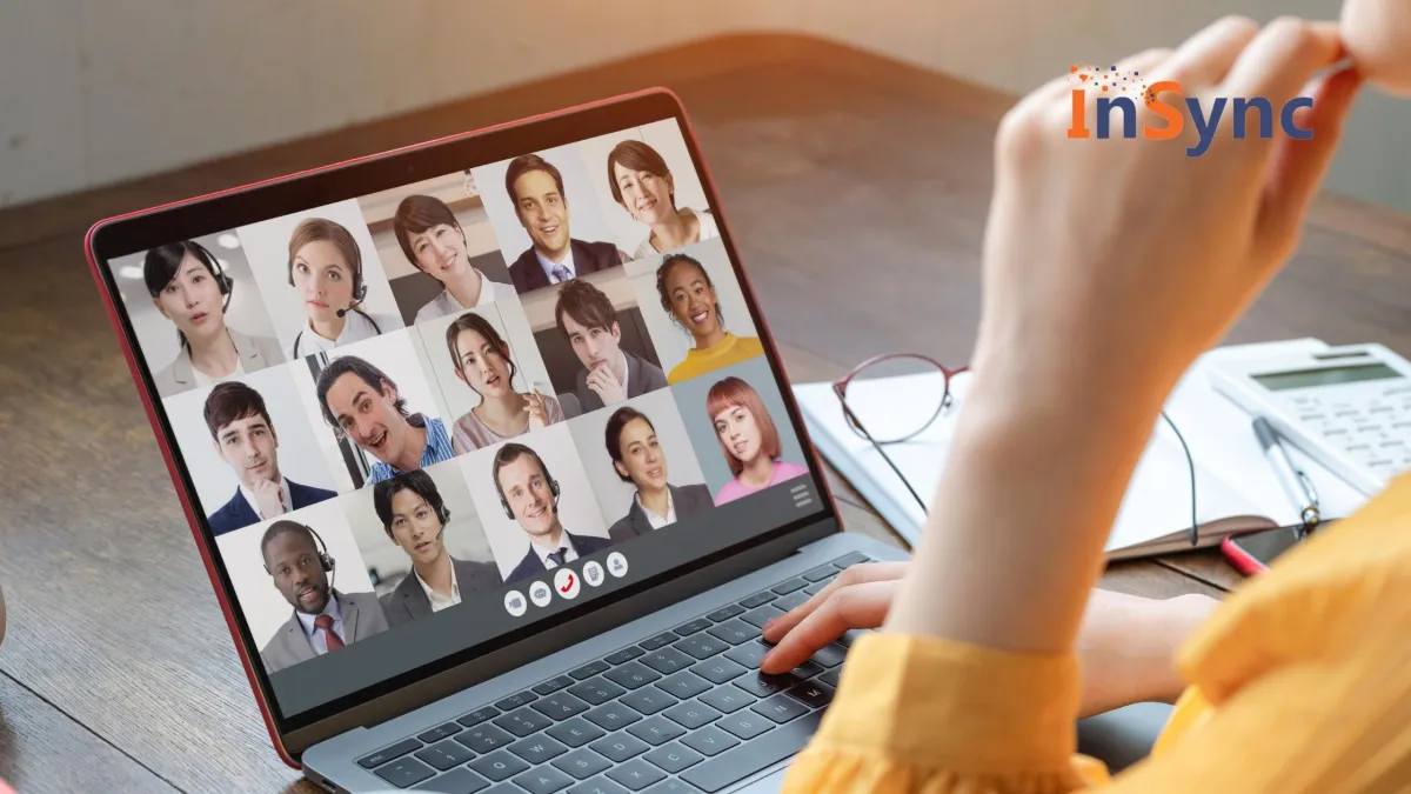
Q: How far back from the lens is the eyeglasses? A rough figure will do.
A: approx. 1116 mm
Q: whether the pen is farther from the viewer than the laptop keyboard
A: yes
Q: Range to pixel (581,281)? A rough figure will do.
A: approx. 943 mm
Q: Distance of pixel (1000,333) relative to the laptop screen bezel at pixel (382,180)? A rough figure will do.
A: approx. 333 mm
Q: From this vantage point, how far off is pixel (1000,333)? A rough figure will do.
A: approx. 660 mm
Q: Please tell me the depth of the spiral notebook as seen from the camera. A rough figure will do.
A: approx. 1046 mm
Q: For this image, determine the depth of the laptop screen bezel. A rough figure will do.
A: approx. 905 mm
